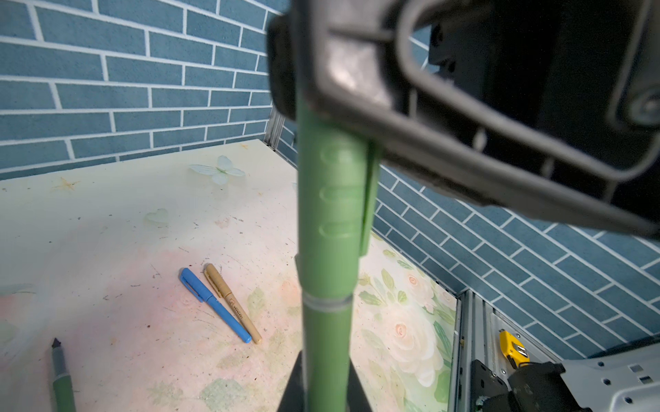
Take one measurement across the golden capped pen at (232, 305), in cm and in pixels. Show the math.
Physical size ≈ 13.4 cm
Edge pixels: (205, 265), (258, 343)
Size in pixels = √((258 − 205)² + (343 − 265)²) = 94 px
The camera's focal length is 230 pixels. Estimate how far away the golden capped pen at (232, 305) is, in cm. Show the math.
Depth = focal length × physical size ÷ size in pixels = 230 × 13.4 ÷ 94 = 32.8 cm
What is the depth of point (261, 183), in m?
0.56
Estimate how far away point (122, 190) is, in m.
0.39
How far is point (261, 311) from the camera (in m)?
0.35
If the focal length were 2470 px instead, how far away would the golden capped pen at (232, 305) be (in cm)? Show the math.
Depth = focal length × physical size ÷ size in pixels = 2470 × 13.4 ÷ 94 = 352.1 cm
